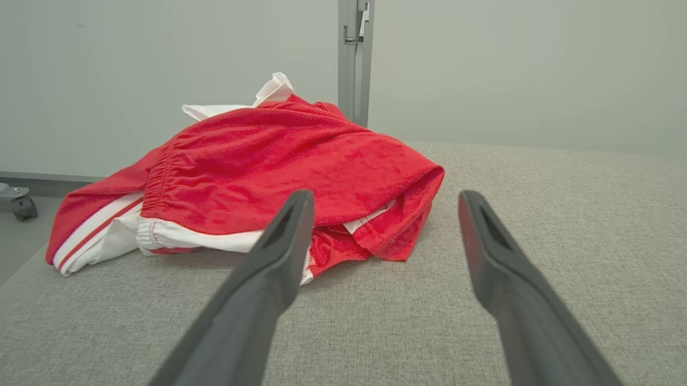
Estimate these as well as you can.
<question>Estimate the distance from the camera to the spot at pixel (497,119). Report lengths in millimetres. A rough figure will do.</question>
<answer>Relative to the camera, the spot at pixel (497,119) sits at a depth of 726 mm.</answer>
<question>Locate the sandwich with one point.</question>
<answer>I can't find the sandwich in this picture.</answer>
